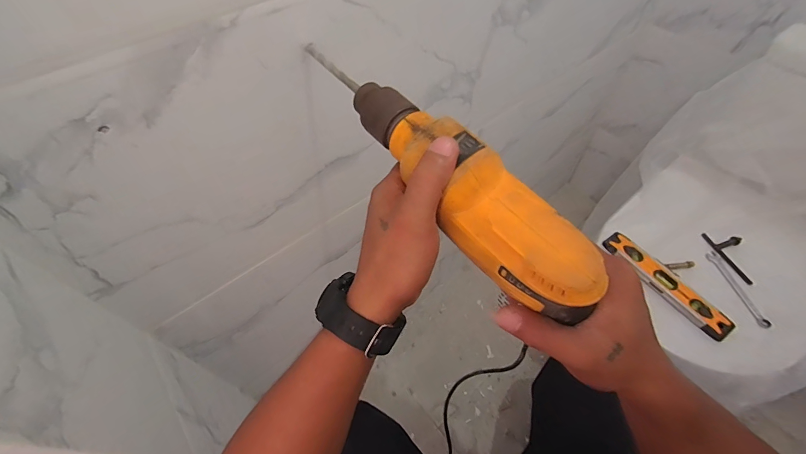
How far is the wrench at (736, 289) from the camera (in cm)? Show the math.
Edges: (709, 251), (768, 328)
True span across the view ≈ 16.5 cm
Span in the image = √((768 - 709)² + (328 - 251)²) = 97 px
Focal length ≈ 360 px
Distance from the camera = focal length × true span / span in the image = 360 × 16.5 / 97 = 61.2 cm
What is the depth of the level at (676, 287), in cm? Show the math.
Edges: (610, 236), (727, 335)
True span across the view ≈ 26.6 cm
Span in the image = √((727 - 610)² + (335 - 236)²) = 153 px
Distance from the camera = focal length × true span / span in the image = 360 × 26.6 / 153 = 62.6 cm
